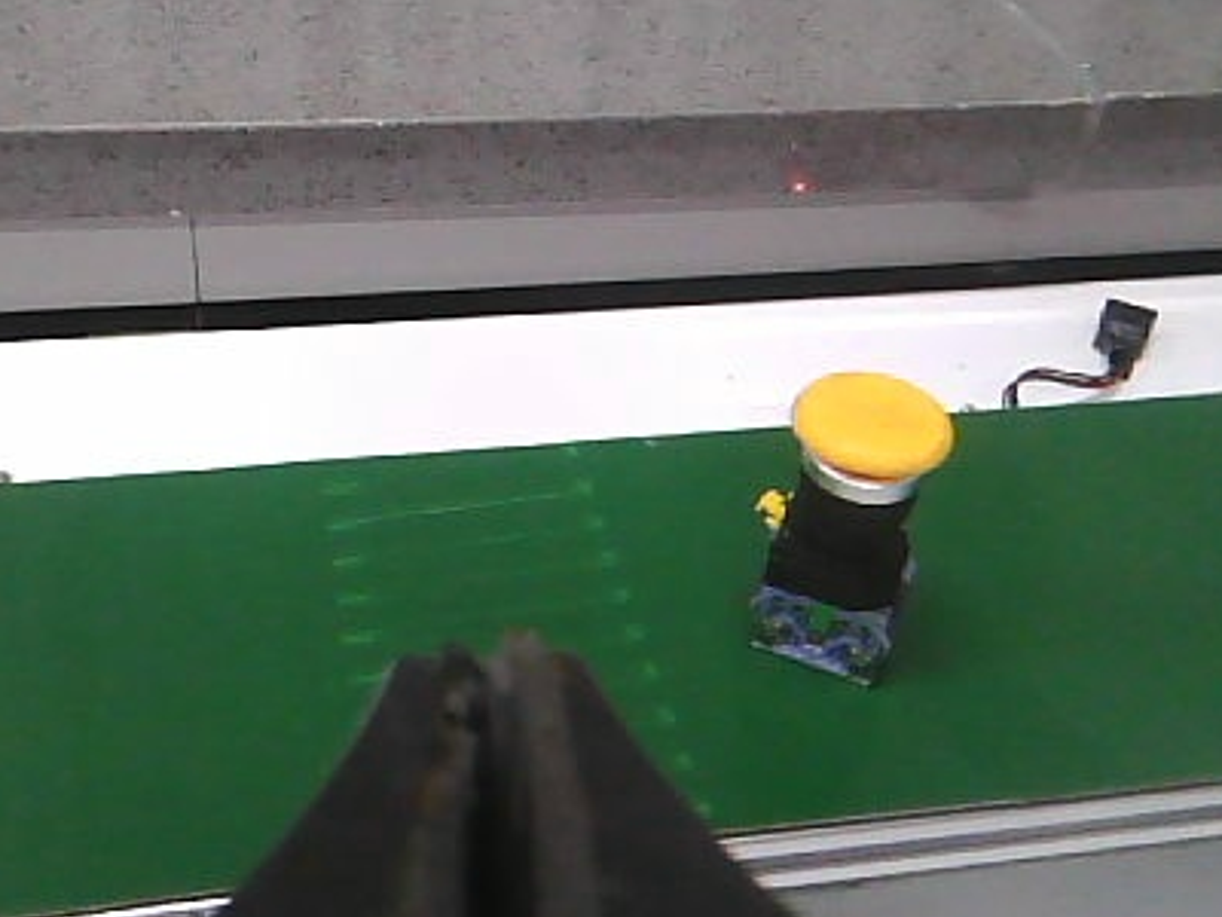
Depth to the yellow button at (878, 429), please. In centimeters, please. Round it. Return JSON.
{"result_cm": 36}
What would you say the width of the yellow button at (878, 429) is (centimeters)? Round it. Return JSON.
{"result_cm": 4}
